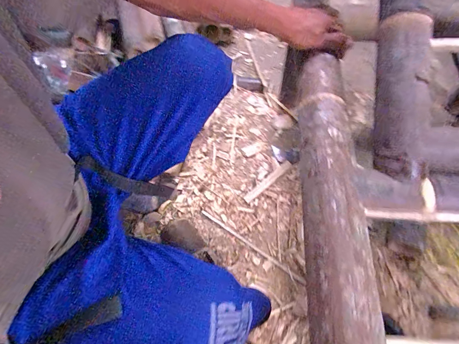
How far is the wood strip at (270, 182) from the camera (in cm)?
76.0
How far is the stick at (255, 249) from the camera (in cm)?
67.9
